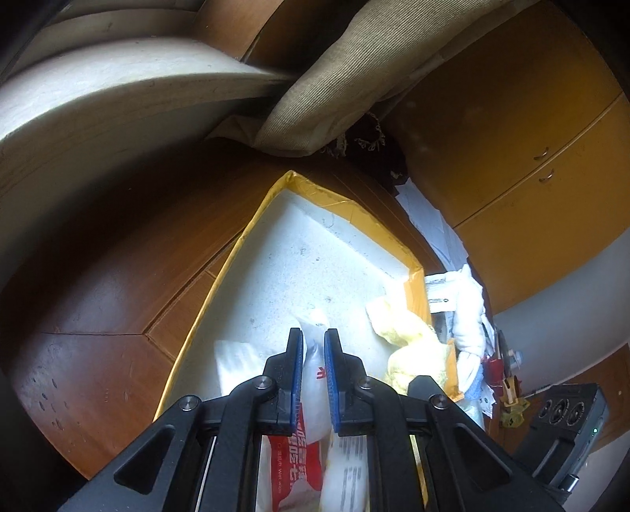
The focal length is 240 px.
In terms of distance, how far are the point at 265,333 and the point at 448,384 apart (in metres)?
0.20

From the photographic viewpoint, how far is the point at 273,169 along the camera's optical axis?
10.24 inches

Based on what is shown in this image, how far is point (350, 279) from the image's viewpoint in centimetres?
24.1

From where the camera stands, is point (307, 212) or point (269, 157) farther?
point (269, 157)

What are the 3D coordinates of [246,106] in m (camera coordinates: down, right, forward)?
(-0.193, -0.076, 0.227)

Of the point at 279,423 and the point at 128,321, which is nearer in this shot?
the point at 279,423

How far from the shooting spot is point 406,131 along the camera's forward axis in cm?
54.6

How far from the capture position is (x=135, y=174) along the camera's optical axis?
15.0 centimetres

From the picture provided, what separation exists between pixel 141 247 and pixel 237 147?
16.8 centimetres

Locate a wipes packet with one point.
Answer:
[311,378]

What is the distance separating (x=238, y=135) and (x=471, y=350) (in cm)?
36.6

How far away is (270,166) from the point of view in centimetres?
25.9

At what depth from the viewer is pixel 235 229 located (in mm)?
191

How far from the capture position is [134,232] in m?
0.13

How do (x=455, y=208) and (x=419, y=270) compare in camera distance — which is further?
(x=455, y=208)

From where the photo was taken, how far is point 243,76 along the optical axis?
0.14m

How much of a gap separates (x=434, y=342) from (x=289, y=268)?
0.424 feet

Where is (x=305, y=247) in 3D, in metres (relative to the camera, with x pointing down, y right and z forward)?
(-0.022, -0.005, 0.223)
